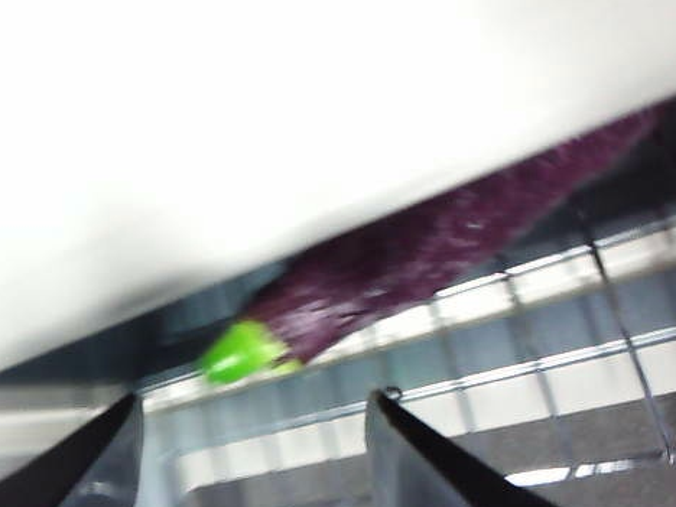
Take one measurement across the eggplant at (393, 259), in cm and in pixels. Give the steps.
Actual size ≈ 13.9 cm
Opposite edges: (201, 363), (657, 118)
Apparent size = √((657 − 201)² + (363 − 118)²) = 518 px
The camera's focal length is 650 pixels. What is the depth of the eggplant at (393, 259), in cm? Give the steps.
Depth = focal length × actual size / apparent size = 650 × 13.9 / 518 = 17.4 cm
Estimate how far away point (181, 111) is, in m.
0.083
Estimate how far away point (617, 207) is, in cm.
19.7
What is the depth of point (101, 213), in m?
0.100
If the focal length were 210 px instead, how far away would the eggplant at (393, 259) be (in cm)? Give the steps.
Depth = focal length × actual size / apparent size = 210 × 13.9 / 518 = 5.6 cm
